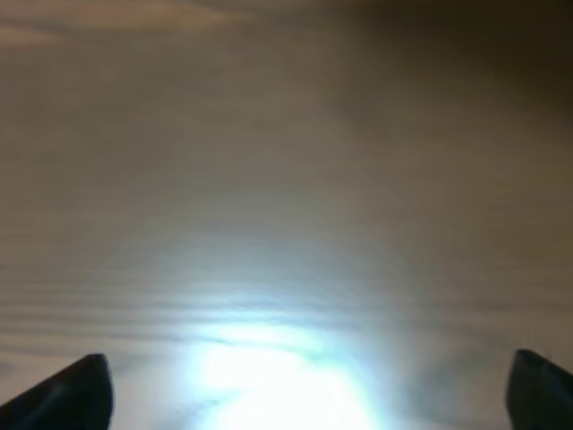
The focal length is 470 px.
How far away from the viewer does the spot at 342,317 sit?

Roughly 250 mm

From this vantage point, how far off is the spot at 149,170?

Roughly 252 mm

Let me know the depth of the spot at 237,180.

Roughly 247 mm

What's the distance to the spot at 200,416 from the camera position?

Roughly 266 mm

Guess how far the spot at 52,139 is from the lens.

Roughly 256 mm

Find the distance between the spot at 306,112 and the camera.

Roughly 239 mm

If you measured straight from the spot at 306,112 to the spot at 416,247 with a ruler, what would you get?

Roughly 91 mm

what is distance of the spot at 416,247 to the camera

Roughly 241 mm

